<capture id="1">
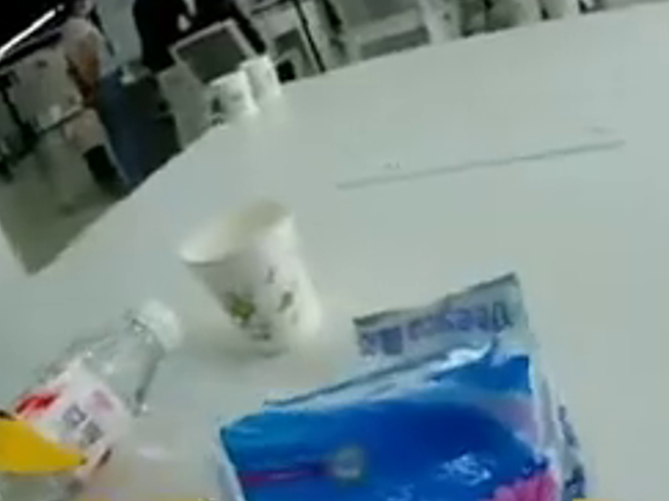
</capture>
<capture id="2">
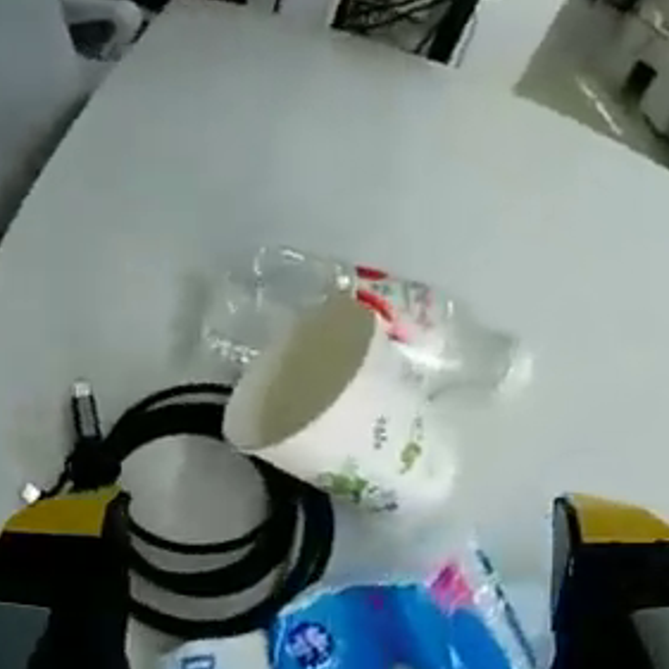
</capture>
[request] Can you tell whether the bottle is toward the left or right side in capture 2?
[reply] right
